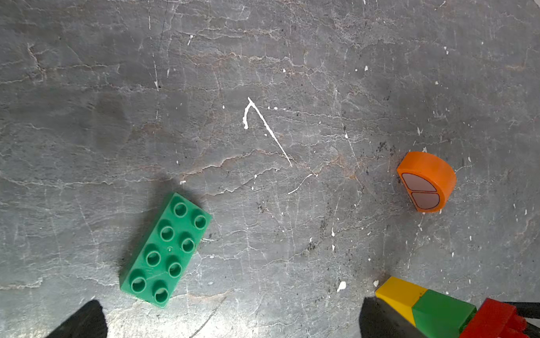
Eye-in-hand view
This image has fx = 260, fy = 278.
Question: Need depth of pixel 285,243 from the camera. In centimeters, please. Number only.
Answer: 24.0

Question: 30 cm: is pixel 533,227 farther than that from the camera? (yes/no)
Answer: Yes.

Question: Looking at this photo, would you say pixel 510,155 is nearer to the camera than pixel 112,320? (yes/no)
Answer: No.

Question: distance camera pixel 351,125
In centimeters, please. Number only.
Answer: 29.0

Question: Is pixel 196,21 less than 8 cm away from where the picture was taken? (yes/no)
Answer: No.

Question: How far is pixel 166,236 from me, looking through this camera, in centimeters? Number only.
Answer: 16.4

